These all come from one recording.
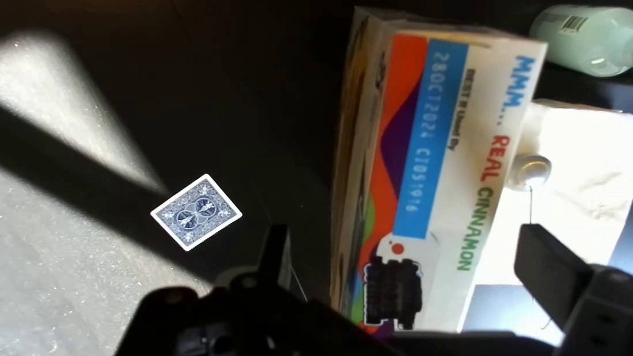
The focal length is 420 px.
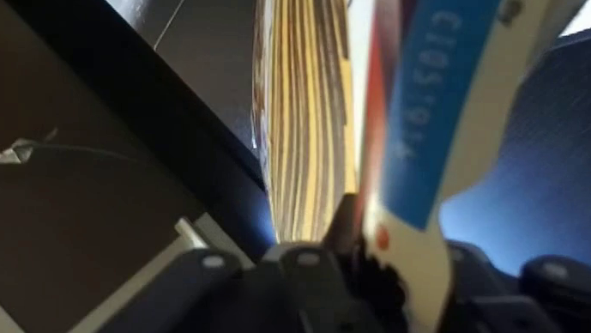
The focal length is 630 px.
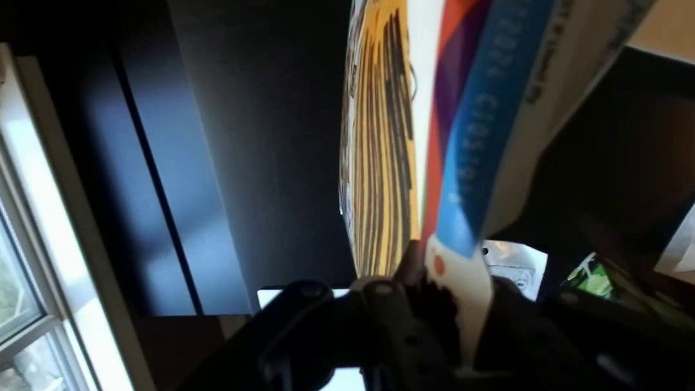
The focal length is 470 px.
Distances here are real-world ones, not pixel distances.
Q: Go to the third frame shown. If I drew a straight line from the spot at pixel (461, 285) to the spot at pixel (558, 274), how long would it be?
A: The direct distance between the spot at pixel (461, 285) and the spot at pixel (558, 274) works out to 18.7 in.
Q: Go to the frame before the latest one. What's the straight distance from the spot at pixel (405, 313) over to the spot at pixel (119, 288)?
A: The real-world distance between the spot at pixel (405, 313) and the spot at pixel (119, 288) is approximately 45.8 in.
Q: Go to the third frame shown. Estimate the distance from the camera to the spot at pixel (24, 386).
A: The camera is separated from the spot at pixel (24, 386) by 43.6 in.
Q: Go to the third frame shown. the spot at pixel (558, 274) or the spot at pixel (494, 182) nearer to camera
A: In the depth comparison of the spot at pixel (558, 274) and the spot at pixel (494, 182), the closer one is the spot at pixel (494, 182).
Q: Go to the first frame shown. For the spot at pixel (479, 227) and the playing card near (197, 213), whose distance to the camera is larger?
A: In terms of distance to the camera, between the spot at pixel (479, 227) and the playing card near (197, 213) the larger belongs to the playing card near (197, 213).
